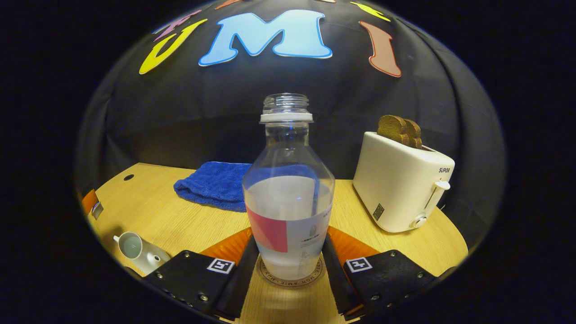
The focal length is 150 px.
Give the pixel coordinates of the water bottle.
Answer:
(288, 198)

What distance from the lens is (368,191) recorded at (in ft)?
0.788

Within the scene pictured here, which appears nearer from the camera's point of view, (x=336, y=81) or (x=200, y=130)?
(x=336, y=81)

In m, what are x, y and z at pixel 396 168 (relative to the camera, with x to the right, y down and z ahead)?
(0.153, 0.004, 0.160)

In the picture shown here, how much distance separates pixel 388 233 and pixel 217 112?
44.9cm

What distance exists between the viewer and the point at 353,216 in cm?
22.2

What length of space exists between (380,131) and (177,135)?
50.7cm

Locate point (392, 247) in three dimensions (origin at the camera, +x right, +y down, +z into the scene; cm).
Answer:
(15.7, 14.0, 13.5)

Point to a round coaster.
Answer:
(290,278)

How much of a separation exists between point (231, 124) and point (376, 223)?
0.383 metres

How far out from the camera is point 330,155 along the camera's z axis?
348 millimetres

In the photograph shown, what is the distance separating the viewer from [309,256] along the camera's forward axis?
84 millimetres

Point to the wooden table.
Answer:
[189, 221]

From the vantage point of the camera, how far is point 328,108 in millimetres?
298

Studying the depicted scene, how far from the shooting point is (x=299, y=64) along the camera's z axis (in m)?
0.248

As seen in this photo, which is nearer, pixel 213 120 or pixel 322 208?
pixel 322 208

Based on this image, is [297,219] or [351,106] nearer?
[297,219]

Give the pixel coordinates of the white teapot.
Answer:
(139, 251)

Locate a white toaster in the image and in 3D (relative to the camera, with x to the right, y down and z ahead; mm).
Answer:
(400, 189), at (153, 36, 148)

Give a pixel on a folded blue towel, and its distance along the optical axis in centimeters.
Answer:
[214, 184], 24.1 centimeters

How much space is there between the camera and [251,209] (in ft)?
0.248

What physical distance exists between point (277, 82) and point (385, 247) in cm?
40.8

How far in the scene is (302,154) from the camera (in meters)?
0.075
